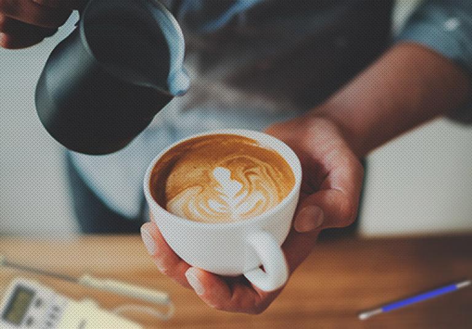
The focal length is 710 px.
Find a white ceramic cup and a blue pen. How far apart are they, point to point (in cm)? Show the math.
White ceramic cup: at (235, 235), depth ≈ 46.7 cm
Blue pen: at (414, 299), depth ≈ 70.0 cm
Gap across the image ≈ 19.6 cm
Depth gap = 70.0 − 46.7 = 23.3 cm
Straight-line distance = √(gap across the image² + depth gap²) = √(19.6² + 23.3²) = 30.4 cm
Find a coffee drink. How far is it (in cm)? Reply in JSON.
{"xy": [220, 179], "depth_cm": 53.5}
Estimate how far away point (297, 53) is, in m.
0.738
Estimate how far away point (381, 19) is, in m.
0.760
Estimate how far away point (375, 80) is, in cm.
71.3
